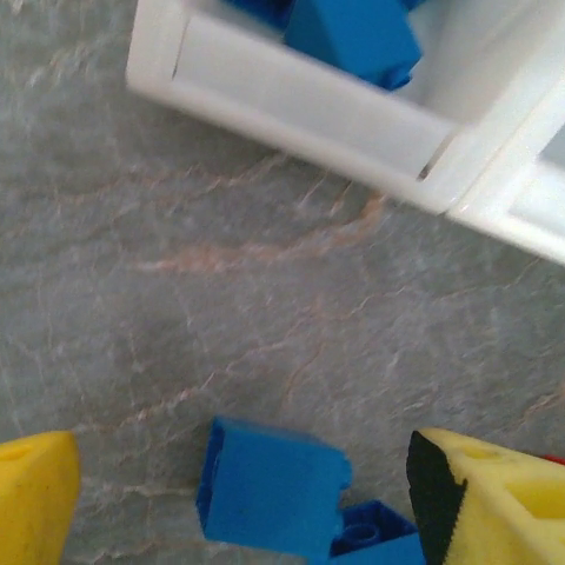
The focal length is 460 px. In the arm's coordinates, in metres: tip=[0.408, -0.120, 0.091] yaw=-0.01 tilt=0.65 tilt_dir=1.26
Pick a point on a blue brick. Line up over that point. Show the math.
Blue brick: pixel (276, 487)
Going straight down, the gripper lands at: (196, 414)
Offset right in the picture ≈ 0.020 m
Offset up in the picture ≈ -0.019 m
Picture right, in the arm's axes = (cos(yaw), sin(yaw)) = (cos(-0.01), sin(-0.01)) = (1.000, -0.010)
Picture up, in the arm's axes = (-sin(yaw), cos(yaw)) = (0.010, 1.000)
Move = offset right × picture right + offset up × picture up = 0.020 × (1.000, -0.010) + (-0.019) × (0.010, 1.000) = (0.020, -0.019) m
New position = tip + move = (0.408, -0.120) + (0.020, -0.019) = (0.428, -0.139) m
Length of the move = √(0.020² + (-0.019)²) = 0.028 m
Lined up to begin with (within 0.02 m)? 0.028 ≥ 0.02, so no
